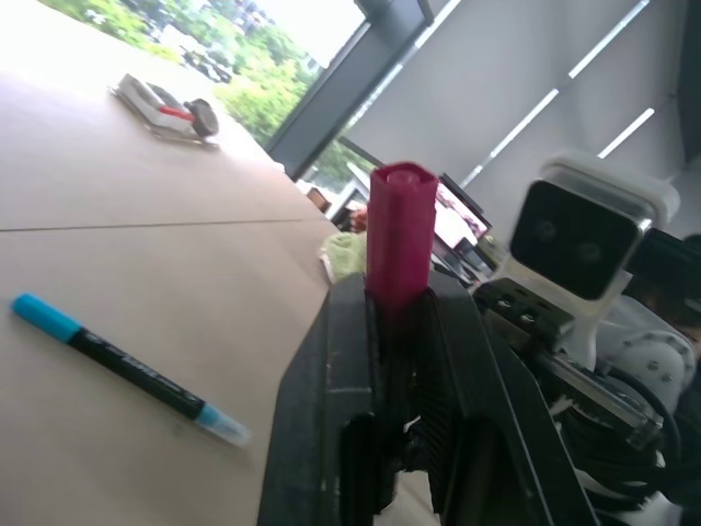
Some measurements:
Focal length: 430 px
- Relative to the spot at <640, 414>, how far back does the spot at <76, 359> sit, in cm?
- approx. 8.1 cm
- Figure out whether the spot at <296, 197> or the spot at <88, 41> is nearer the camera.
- the spot at <88, 41>
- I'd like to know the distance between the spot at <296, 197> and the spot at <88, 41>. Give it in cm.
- approx. 34.5 cm
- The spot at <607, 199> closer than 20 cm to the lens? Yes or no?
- yes
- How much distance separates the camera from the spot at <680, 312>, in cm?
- approx. 14.5 cm
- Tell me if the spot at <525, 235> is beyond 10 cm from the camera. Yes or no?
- yes
